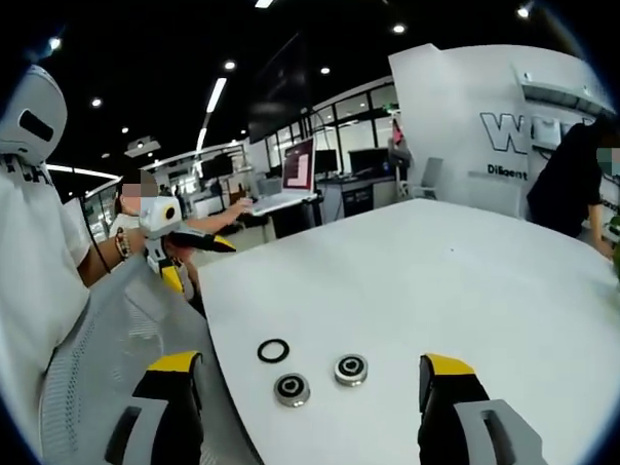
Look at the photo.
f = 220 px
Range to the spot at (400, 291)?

37.4 cm

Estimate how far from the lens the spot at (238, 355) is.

27.3 cm

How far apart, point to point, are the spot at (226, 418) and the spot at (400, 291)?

35.7 cm

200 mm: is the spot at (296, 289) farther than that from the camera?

yes

